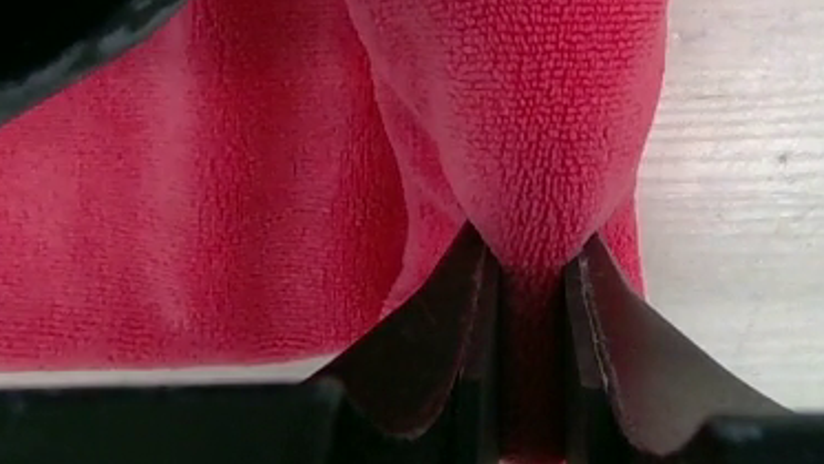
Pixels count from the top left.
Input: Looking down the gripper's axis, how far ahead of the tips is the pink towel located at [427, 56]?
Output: 0.4in
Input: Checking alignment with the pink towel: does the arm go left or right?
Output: Left
